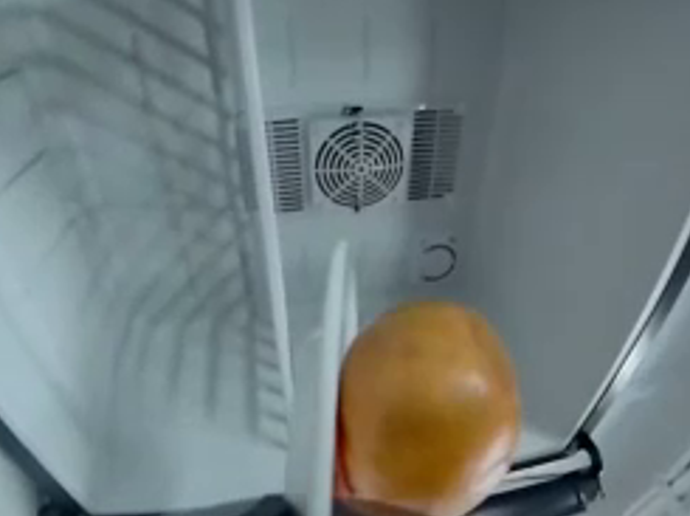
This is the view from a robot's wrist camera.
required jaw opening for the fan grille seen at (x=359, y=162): 3.2 inches.
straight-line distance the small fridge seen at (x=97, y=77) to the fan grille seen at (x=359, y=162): 9.0 inches.
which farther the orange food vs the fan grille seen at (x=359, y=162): The fan grille.
